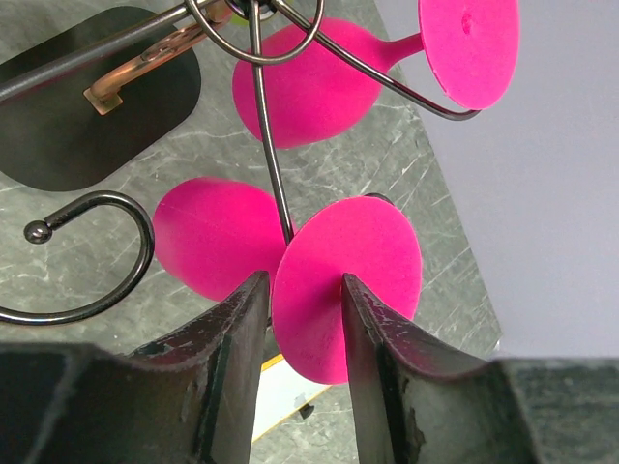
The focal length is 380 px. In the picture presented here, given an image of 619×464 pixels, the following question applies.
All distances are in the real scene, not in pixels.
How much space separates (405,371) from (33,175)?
1.284 ft

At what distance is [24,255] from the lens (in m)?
0.353

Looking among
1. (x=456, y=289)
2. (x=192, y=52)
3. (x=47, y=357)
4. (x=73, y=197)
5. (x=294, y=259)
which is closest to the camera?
(x=47, y=357)

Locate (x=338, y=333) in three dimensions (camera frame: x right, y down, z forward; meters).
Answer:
(0.011, 0.038, 0.145)

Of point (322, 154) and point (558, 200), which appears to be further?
point (558, 200)

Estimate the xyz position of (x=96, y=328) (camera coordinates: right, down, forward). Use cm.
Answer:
(-22.5, 9.9, 39.7)

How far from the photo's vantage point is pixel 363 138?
60.2 centimetres

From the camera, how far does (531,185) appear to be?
2.050 feet

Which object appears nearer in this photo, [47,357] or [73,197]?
[47,357]

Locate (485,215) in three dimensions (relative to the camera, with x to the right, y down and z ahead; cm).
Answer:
(34.9, -3.9, 74.5)

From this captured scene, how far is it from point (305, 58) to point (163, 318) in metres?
0.342

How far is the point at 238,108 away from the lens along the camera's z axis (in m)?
0.274

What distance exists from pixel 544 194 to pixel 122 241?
2.073 ft

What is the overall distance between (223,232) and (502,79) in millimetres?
156

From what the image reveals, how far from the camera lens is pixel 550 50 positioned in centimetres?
47.1

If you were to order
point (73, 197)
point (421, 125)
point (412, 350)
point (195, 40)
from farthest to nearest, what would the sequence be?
point (421, 125), point (73, 197), point (195, 40), point (412, 350)

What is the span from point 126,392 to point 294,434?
0.620 metres

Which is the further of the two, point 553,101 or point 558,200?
point 558,200

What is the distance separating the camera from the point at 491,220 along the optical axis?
0.743 m

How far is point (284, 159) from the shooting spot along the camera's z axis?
0.517 metres

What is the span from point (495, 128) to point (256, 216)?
53.8 cm

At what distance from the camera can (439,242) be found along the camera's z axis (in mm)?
768

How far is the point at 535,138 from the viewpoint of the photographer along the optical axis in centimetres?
56.4
